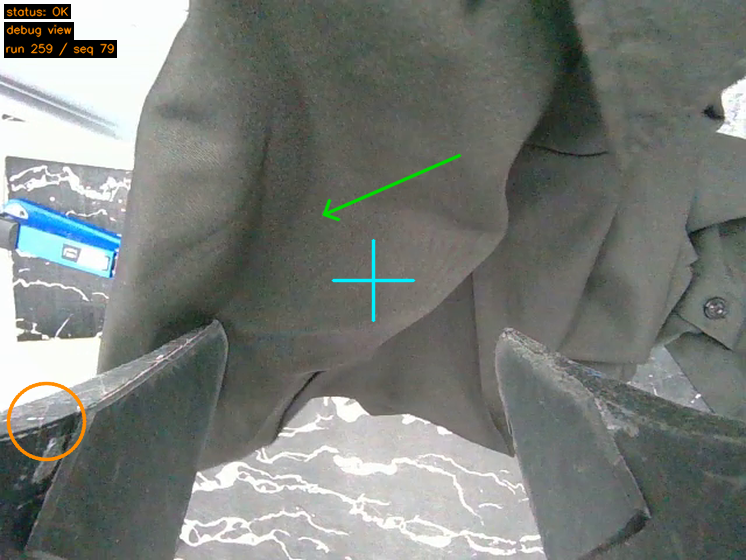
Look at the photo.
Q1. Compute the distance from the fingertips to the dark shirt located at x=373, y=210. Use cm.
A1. Around 4.3 cm.

